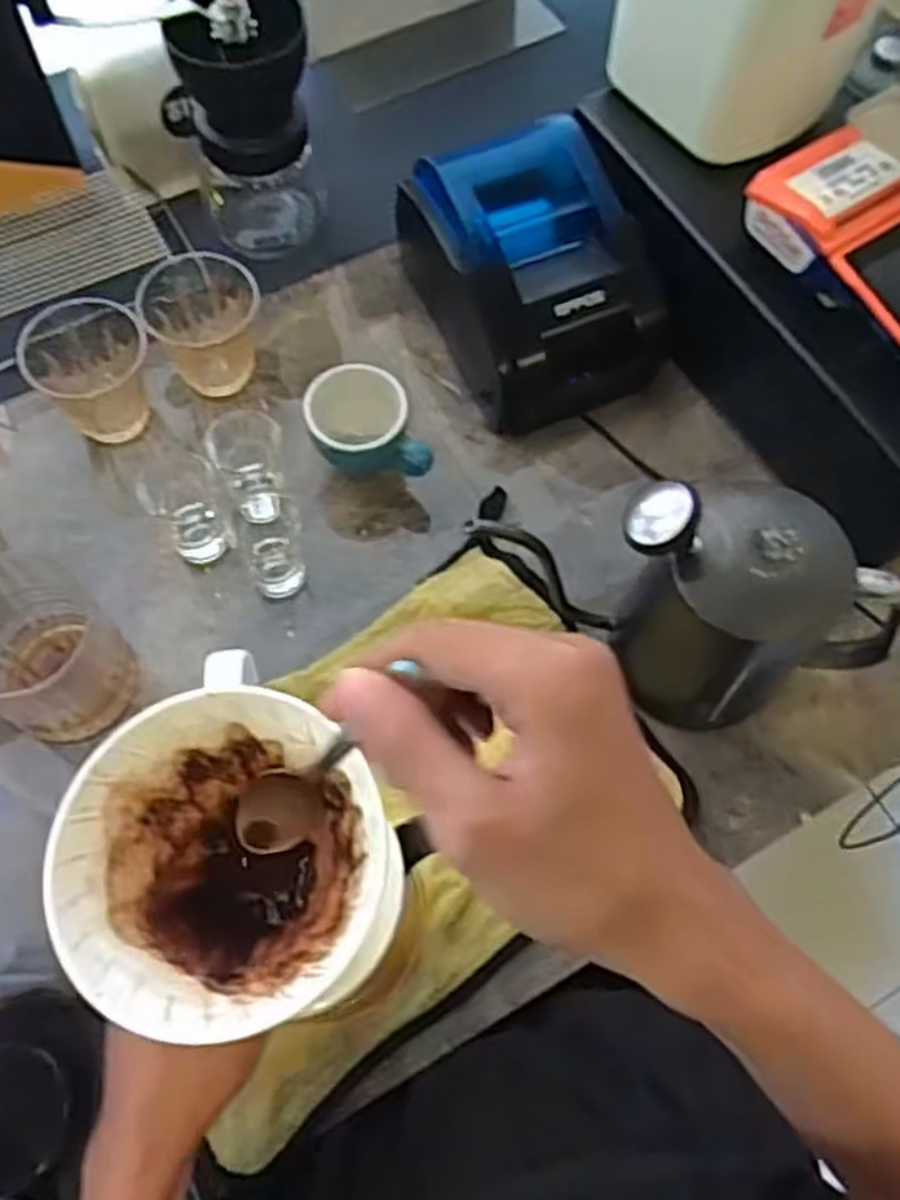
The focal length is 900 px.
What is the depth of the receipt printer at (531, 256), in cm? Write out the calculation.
Endpoints: (478, 145), (586, 411)
Real span ≈ 19.5 cm
Span in the image = √((586 − 478)² + (411 − 145)²) = 287 px
Distance from the camera = focal length × real span ÷ span in the image = 900 × 19.5 ÷ 287 = 61.1 cm
